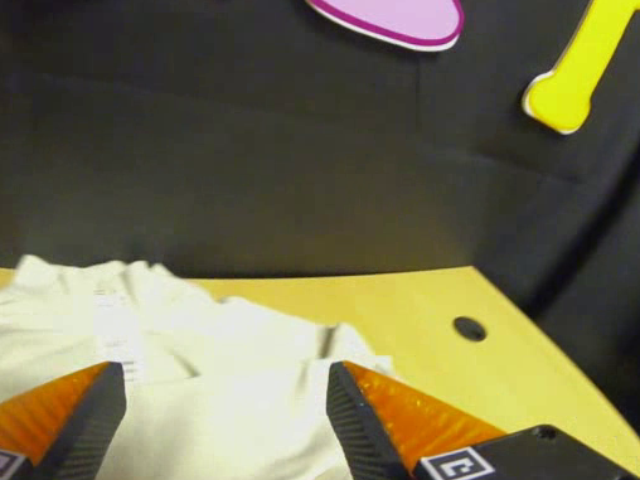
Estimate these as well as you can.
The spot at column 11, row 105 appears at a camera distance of 0.188 meters.
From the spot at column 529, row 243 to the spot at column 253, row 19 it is 0.647 meters.
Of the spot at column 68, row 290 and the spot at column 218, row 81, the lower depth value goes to the spot at column 218, row 81.
